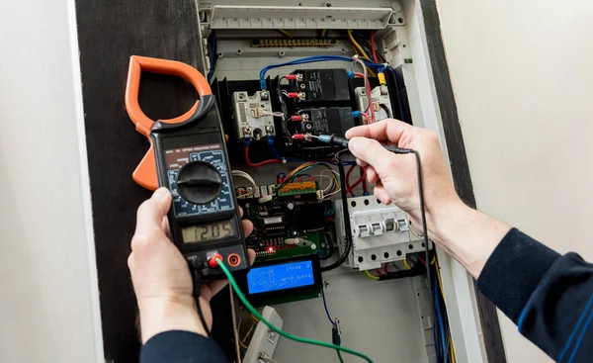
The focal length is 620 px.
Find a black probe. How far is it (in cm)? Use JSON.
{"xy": [345, 143], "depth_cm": 66.1}
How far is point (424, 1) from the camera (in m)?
0.767
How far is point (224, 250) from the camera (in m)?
0.559
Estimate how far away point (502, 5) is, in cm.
82.9
